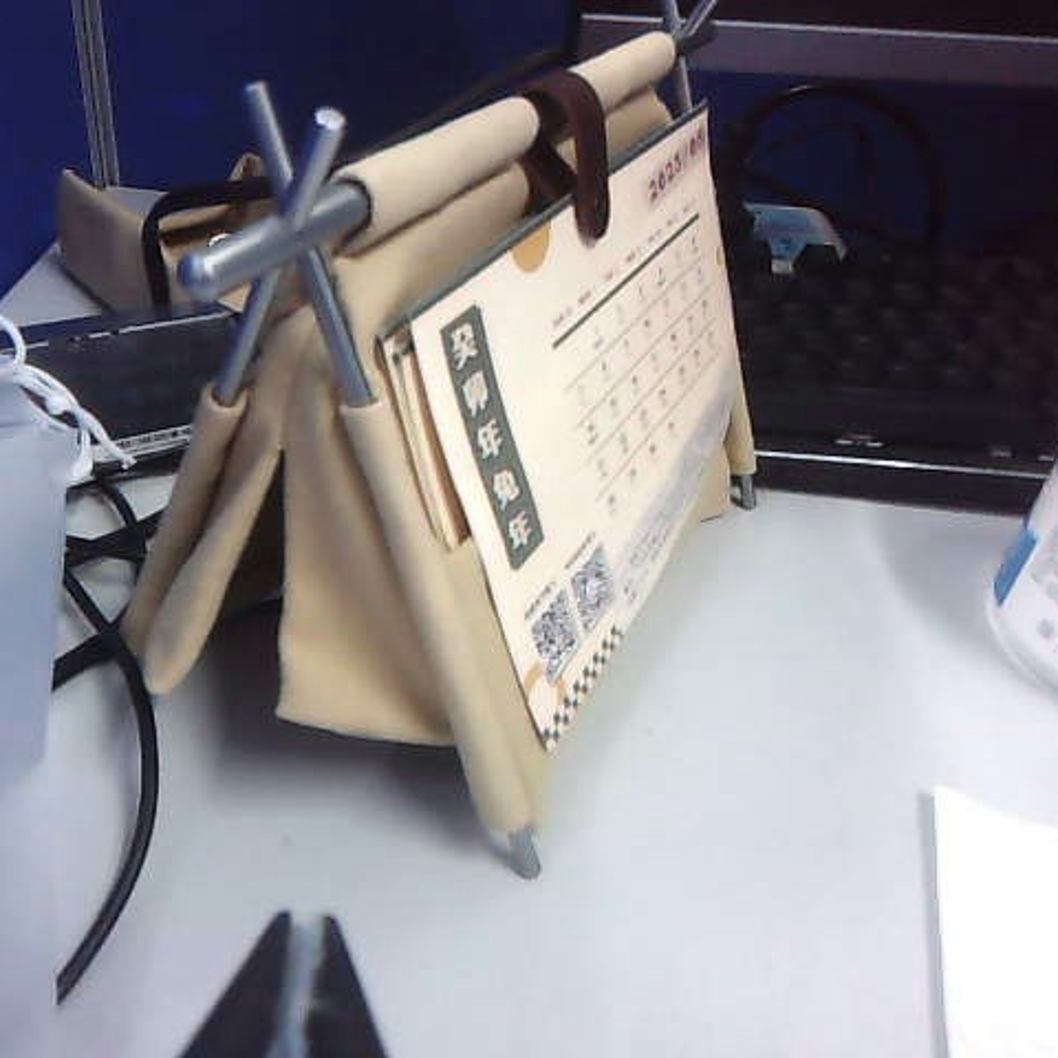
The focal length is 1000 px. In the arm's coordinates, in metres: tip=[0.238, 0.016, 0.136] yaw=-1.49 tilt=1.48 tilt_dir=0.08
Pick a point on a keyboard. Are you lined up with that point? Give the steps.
Keyboard: pixel (913, 355)
Where the gripper would land if lowered straight down: below the picture
Error right in the picture ≈ 0.204 m
Error up in the picture ≈ 0.303 m
Picture right, in the arm's axes = (cos(yaw), sin(yaw)) = (cos(-1.49), sin(-1.49)) = (0.081, -0.997)
Picture up, in the arm's axes = (-sin(yaw), cos(yaw)) = (0.997, 0.081)
Move = error right × picture right + error up × picture up = 0.204 × (0.081, -0.997) + 0.303 × (0.997, 0.081) = (0.319, -0.179) m
Goal = tip + move = (0.238, 0.016) + (0.319, -0.179) = (0.557, -0.163) m
Distance to move = √(0.319² + (-0.179)²) = 0.366 m
Lined up (within 0.02 m)? 0.366 ≥ 0.02, so no
